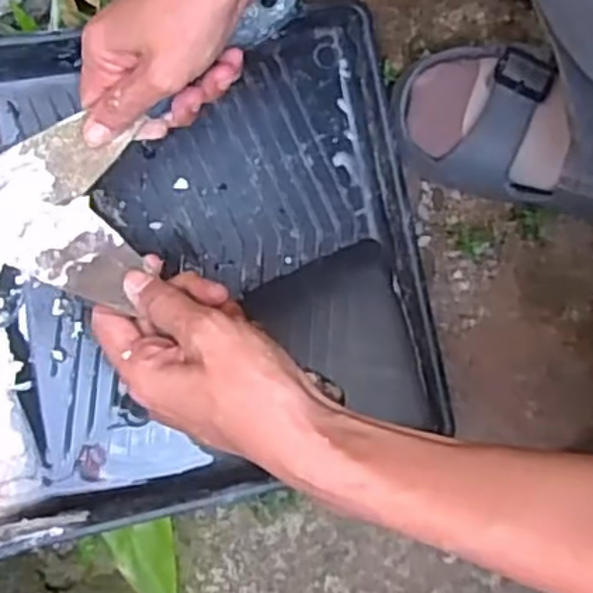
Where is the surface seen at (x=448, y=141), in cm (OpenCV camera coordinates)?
(9.5, -9.9, 53.2)

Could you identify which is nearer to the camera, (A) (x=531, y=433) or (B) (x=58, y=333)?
(B) (x=58, y=333)

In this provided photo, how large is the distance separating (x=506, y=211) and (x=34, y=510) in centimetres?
35.7

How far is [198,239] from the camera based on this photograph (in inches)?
20.18

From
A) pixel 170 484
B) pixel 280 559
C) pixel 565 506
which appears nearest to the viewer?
pixel 565 506

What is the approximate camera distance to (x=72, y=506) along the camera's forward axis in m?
0.474

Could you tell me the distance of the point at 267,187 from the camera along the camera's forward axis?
0.522 metres

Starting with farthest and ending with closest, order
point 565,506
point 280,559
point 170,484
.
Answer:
point 280,559 > point 170,484 > point 565,506

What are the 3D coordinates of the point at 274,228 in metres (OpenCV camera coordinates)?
(-0.014, -0.044, 0.526)

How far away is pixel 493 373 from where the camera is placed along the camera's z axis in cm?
57.5

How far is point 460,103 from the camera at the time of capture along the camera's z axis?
0.533 m

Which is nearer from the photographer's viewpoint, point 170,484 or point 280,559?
point 170,484

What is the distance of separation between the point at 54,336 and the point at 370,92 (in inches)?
9.66

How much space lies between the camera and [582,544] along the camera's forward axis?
1.038 feet

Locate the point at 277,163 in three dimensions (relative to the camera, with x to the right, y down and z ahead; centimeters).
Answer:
(-1.2, -8.5, 52.3)

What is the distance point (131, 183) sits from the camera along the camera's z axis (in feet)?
1.644

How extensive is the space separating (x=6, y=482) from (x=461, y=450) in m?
0.280

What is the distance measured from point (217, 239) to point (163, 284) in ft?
0.406

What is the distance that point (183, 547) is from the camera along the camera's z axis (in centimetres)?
52.6

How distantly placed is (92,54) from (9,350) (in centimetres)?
19.7

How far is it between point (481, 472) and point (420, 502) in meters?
0.025

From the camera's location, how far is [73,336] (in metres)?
0.490

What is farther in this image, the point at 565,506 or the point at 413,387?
the point at 413,387
